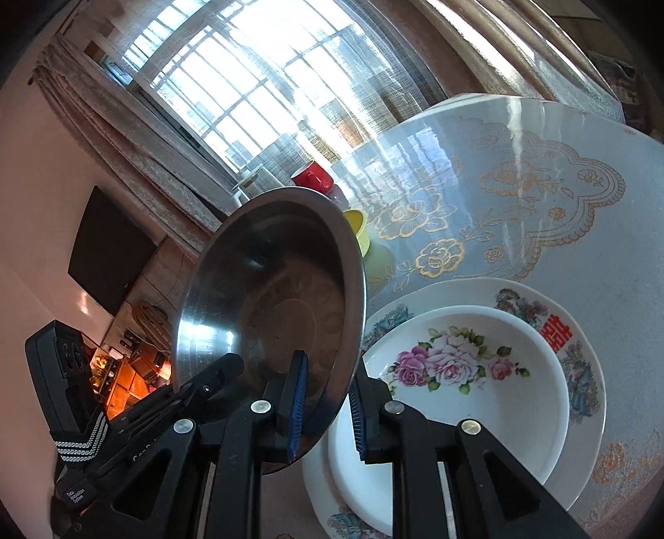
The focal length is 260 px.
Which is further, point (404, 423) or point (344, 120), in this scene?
point (344, 120)

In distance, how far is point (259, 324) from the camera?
20.1cm

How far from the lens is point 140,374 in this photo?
1.84 metres

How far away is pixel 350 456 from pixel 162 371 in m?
2.30

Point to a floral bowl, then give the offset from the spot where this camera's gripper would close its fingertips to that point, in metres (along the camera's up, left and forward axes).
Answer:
(457,373), offset (-0.021, -0.088, 0.022)

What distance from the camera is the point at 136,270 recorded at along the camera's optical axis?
1.35 meters

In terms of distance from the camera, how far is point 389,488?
4.88 inches

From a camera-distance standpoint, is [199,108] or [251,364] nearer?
[251,364]

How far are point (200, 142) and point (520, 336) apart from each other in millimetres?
1363

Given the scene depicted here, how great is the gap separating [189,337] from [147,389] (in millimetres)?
2674

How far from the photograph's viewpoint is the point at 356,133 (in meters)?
0.94

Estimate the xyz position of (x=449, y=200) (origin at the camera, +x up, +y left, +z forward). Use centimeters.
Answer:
(11.9, -16.6, 29.9)

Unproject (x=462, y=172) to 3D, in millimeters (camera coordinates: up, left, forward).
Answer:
(178, -208, 319)

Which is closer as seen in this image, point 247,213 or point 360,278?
point 360,278

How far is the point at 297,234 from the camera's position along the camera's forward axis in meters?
0.17

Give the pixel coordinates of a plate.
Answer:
(581, 357)

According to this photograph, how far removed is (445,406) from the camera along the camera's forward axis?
5.60 inches

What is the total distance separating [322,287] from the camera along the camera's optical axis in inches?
6.63

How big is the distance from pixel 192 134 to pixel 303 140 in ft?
1.84
